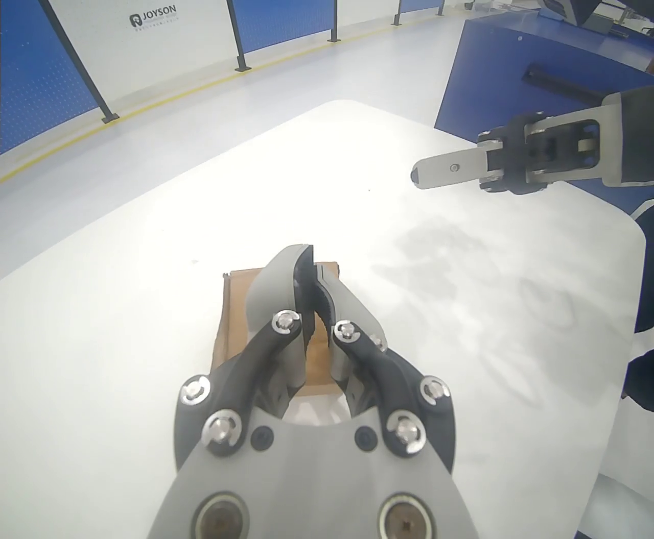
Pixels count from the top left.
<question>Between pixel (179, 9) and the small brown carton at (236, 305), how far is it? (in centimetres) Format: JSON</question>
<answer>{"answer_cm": 312.3}</answer>
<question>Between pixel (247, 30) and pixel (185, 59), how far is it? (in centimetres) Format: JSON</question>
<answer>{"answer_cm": 70.6}</answer>
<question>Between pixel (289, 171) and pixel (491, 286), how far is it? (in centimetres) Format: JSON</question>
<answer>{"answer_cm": 32.1}</answer>
